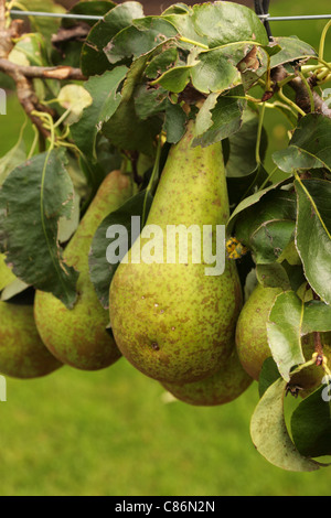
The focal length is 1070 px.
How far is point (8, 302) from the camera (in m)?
0.630
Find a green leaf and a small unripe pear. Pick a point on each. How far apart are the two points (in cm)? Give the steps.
Green leaf: at (121, 239), depth: about 55.9 cm
Small unripe pear: at (87, 312), depth: about 57.4 cm
Gap in the image plane: about 4.3 cm
Depth gap = 57.4 - 55.9 = 1.5 cm
Total distance = sqrt(gap in the image plane^2 + depth gap^2) = sqrt(4.3^2 + 1.5^2) = 4.6 cm
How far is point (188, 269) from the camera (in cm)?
50.6
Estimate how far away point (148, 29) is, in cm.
49.7
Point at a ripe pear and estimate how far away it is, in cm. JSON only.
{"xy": [182, 288], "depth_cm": 50.3}
